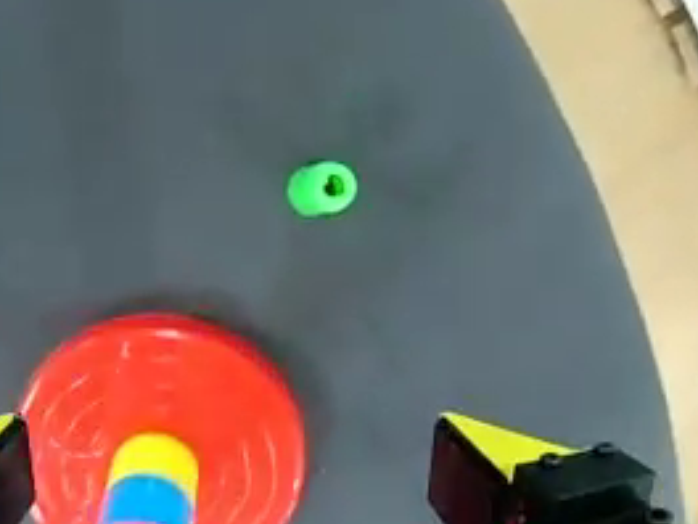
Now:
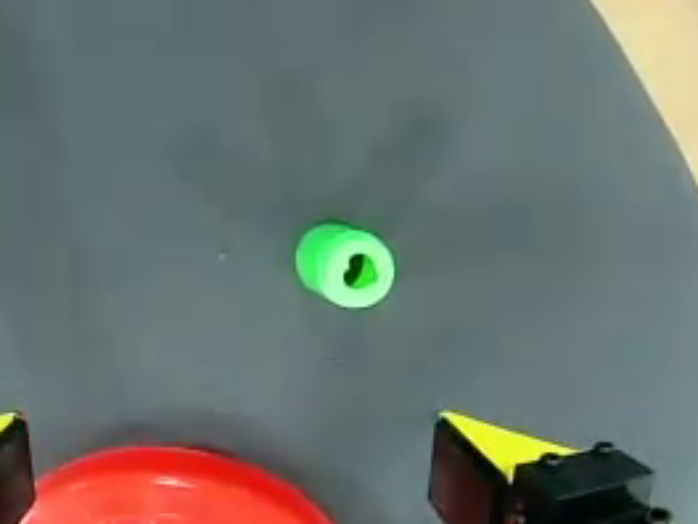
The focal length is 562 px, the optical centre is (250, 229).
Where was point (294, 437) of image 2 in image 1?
[271, 318]
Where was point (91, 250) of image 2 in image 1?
[144, 161]
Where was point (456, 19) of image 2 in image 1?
[420, 40]
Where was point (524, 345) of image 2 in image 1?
[444, 276]
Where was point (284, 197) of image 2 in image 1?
[285, 143]
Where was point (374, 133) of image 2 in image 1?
[352, 109]
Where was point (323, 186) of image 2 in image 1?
[313, 140]
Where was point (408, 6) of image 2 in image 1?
[388, 27]
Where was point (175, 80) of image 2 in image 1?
[221, 53]
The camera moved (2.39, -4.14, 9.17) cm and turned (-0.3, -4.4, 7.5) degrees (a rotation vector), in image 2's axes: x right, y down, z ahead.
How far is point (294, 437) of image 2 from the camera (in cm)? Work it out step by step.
Same point in image 1: (271, 318)
Lens distortion: too large to triangulate
Estimated depth ≈ 21.9 cm
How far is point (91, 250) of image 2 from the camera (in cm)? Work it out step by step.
Same point in image 1: (144, 161)
Lens distortion: small
With the camera's turn undone = (144, 161) rotated by (0.3, 4.4, -7.5) degrees = (180, 170)
Parallax in x = 180 - 91 = 89 px
Pixels from centre = 180 - 250 = -70 px
Depth = (focal length × move right - pixels from centre × move ahead) / parallax = (562 × 2.39 - (-70) × 9.17) / 89 = (1343.18 - (-641.9)) / 89 = 1985.08 / 89 = 22.3 cm
